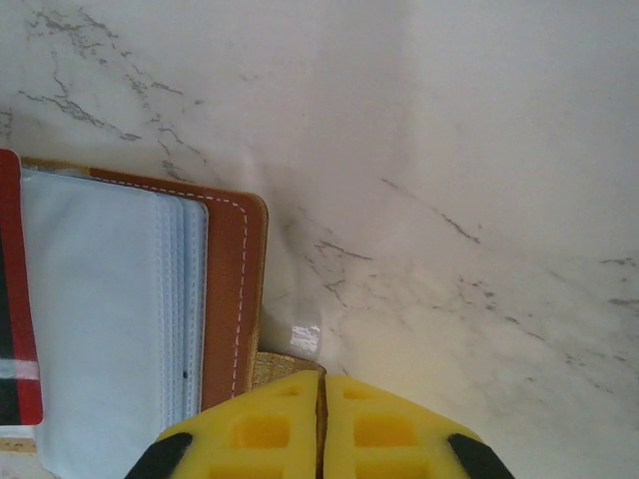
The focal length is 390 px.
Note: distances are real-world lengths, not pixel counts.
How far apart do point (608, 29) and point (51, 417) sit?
16.7cm

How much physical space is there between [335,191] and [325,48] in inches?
1.26

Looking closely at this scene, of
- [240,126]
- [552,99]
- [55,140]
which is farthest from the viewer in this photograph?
[55,140]

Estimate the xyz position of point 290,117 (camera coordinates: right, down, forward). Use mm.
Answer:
(-7, -30, 93)

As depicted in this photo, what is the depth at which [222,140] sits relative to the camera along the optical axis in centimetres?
10.0

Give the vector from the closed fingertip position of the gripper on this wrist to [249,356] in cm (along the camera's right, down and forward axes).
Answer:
(-1.8, -0.8, 0.2)

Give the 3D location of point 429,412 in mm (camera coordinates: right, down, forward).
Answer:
(20, 31, 71)

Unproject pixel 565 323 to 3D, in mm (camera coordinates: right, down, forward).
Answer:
(51, 17, 81)

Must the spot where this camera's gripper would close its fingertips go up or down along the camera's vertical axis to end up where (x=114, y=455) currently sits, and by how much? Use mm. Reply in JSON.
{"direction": "down", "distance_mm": 24}

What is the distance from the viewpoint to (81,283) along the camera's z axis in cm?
10.1

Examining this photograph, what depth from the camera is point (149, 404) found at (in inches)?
3.93

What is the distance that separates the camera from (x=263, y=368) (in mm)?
103

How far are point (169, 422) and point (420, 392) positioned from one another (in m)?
0.064

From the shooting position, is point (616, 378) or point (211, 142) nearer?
point (616, 378)

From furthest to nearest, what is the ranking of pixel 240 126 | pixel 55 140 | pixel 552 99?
1. pixel 55 140
2. pixel 240 126
3. pixel 552 99

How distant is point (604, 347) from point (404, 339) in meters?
0.040

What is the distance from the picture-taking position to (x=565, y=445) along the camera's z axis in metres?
0.085

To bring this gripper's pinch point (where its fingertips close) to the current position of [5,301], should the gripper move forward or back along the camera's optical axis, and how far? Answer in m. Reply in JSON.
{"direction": "forward", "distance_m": 0.022}

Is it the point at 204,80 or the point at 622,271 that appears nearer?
the point at 622,271

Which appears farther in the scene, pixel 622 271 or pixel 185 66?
pixel 185 66

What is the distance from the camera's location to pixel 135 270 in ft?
0.304

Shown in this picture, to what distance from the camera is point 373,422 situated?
70mm

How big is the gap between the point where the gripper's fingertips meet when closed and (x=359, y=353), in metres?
0.013

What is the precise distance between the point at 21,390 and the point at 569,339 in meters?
0.150

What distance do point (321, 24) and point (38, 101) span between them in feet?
0.298

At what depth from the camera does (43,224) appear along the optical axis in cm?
10.3

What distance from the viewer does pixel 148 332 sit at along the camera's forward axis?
0.311 ft
